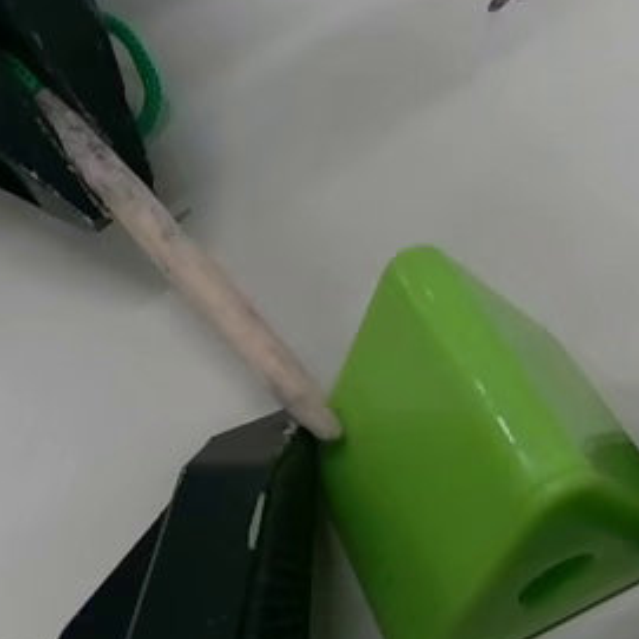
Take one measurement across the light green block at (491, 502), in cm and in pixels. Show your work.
Actual size: about 3.7 cm
Endpoints: (378, 288), (556, 626)
Apparent size = sqrt((556 - 378)^2 + (626 - 288)^2) = 382 px
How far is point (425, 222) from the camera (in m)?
0.12
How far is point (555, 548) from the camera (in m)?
0.08
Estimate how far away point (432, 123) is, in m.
0.13
